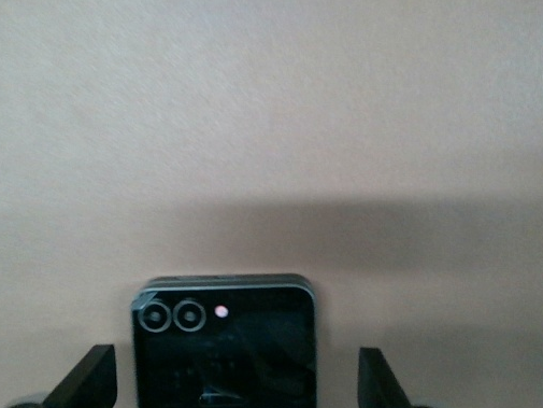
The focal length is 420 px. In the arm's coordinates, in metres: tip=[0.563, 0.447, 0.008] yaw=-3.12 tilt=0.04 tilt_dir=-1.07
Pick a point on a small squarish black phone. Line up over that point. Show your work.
Small squarish black phone: pixel (225, 371)
Where the gripper would land: (240, 357)
Error right in the image ≈ -0.006 m
Error up in the image ≈ -0.005 m
Image right, in the arm's axes = (cos(yaw), sin(yaw)) = (cos(-3.12), sin(-3.12)) = (-1.000, -0.022)
Image up, in the arm's axes = (-sin(yaw), cos(yaw)) = (0.022, -1.000)
Move = error right × image right + error up × image up = -0.006 × (-1.000, -0.022) + (-0.005) × (0.022, -1.000) = (0.006, 0.005) m
Target = tip + move = (0.563, 0.447) + (0.006, 0.005) = (0.569, 0.452) m
Length of the move = √(0.006² + 0.005²) = 0.008 m
Lined up already (within 0.02 m)? 0.008 < 0.02, so yes
